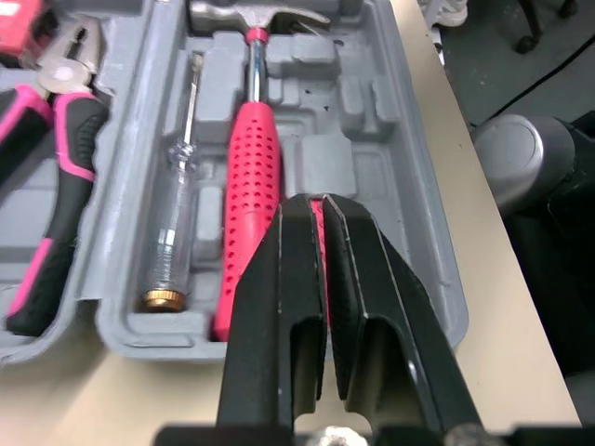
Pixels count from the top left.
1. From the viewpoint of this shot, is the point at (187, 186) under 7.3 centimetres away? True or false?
False
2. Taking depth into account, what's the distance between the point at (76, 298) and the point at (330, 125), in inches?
The distance is about 4.6 inches.
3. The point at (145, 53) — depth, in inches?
6.9 inches from the camera.
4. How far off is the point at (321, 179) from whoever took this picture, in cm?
That's 13.7 centimetres.
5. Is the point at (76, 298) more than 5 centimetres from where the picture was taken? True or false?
True
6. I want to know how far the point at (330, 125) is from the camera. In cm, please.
Approximately 16.0 centimetres.
